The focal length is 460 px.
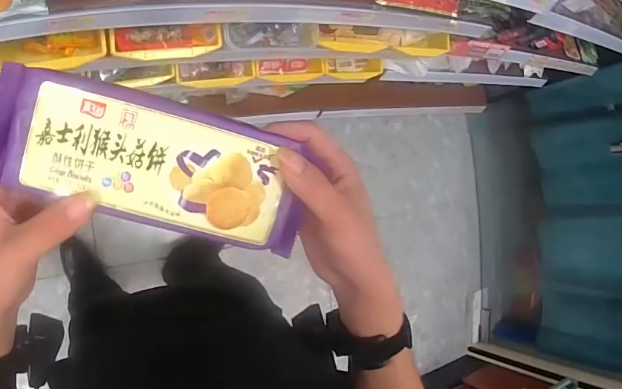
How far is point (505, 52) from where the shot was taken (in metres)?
1.077

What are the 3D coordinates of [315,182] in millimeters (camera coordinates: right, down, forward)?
(3, -8, 304)

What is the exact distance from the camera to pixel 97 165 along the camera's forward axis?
0.261 metres

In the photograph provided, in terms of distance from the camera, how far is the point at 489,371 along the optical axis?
1.968m

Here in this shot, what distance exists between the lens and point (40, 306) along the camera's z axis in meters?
1.167

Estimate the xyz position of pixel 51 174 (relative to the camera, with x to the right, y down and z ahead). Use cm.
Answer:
(-16.0, -1.3, 25.1)

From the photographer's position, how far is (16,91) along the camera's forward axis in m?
0.238

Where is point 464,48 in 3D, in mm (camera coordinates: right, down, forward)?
(377, -331, 992)

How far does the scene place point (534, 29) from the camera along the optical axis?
102.6 cm

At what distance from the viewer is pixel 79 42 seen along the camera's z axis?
0.608m

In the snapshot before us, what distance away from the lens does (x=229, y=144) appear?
288 mm

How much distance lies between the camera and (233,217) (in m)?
0.300
